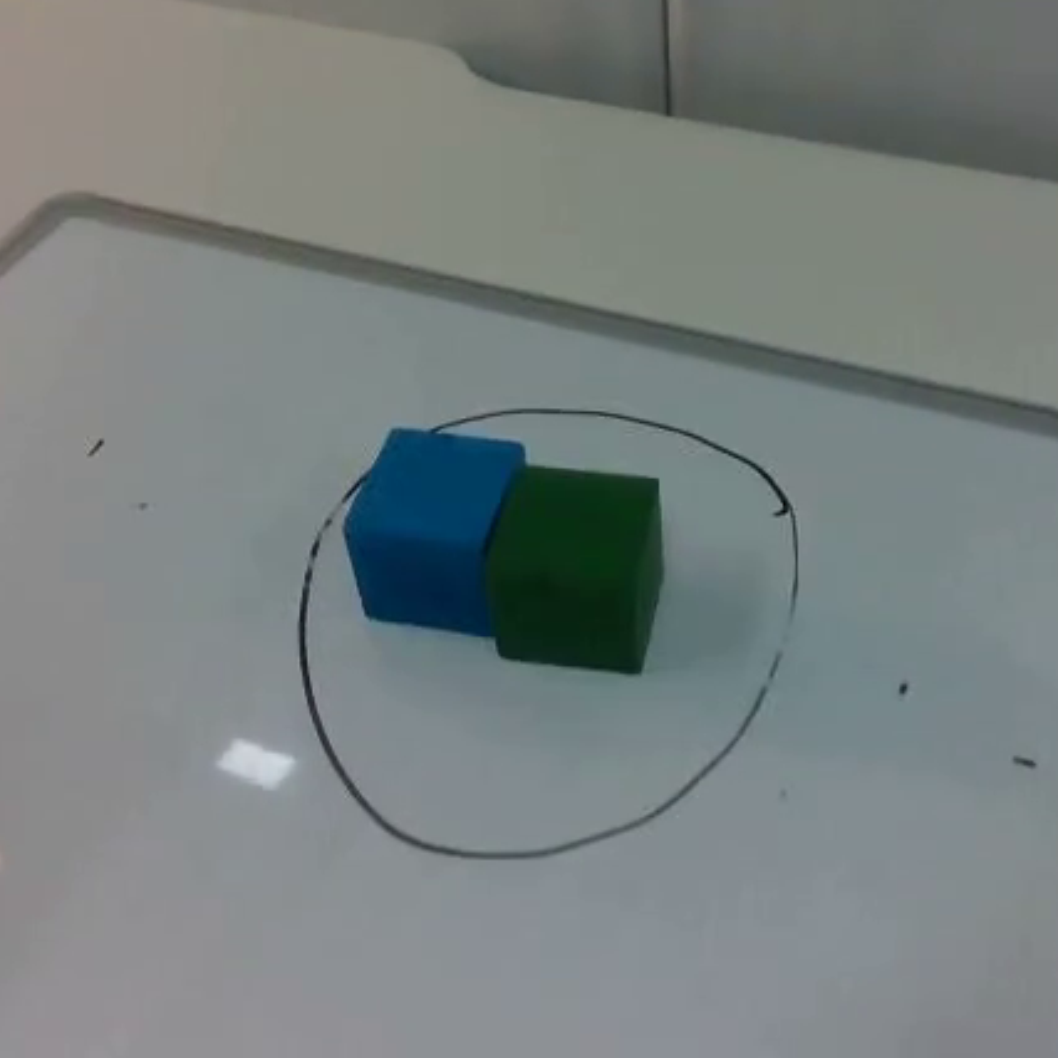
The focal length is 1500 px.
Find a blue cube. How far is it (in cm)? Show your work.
Pixel: (424, 511)
Endpoints: (409, 623), (446, 434)
Size in pixels = sqrt((446 - 409)**2 + (623 - 434)**2) = 193 px
True size ~ 6.8 cm
Distance = focal length * true size / size in pixels = 1500 * 6.8 / 193 = 52.8 cm
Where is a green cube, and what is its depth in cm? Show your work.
Pixel: (578, 536)
Endpoints: (563, 666), (585, 471)
Size in pixels = sqrt((585 - 563)**2 + (666 - 471)**2) = 196 px
True size ~ 6.7 cm
Distance = focal length * true size / size in pixels = 1500 * 6.7 / 196 = 51.3 cm
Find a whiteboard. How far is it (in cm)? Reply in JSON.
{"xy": [100, 841], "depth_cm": 47.7}
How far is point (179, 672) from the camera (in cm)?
52.5
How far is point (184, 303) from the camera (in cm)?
68.0
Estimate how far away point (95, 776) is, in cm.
49.5
